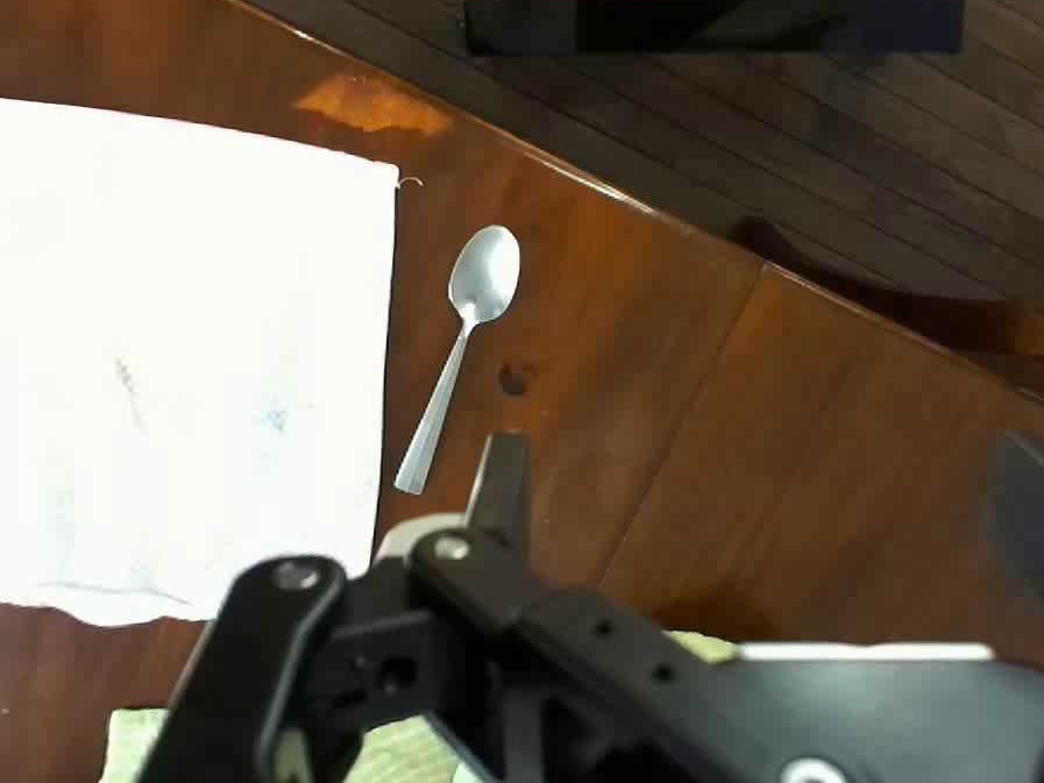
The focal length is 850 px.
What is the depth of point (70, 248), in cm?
44.1
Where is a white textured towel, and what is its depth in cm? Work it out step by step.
Pixel: (122, 267)
Opposite edges: (93, 622), (125, 114)
Apparent size = √((125 − 93)² + (622 − 114)²) = 509 px
True size ≈ 28.5 cm
Depth = focal length × true size ÷ apparent size = 850 × 28.5 ÷ 509 = 47.6 cm
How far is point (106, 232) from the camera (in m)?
0.440
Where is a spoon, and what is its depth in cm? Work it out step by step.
Pixel: (484, 275)
Opposite edges: (412, 493), (501, 227)
Apparent size = √((501 − 412)² + (493 − 227)²) = 280 px
True size ≈ 16.0 cm
Depth = focal length × true size ÷ apparent size = 850 × 16.0 ÷ 280 = 48.6 cm
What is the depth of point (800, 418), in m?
0.490
